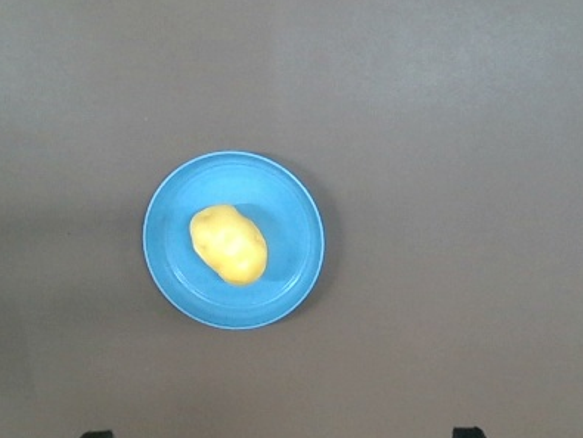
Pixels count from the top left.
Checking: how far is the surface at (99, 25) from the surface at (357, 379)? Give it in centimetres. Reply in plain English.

Going straight from the surface at (99, 25) to the surface at (357, 379) covers 48.2 cm.

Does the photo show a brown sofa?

no

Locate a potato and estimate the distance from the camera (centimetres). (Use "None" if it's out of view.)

(230, 242), 57.9 cm

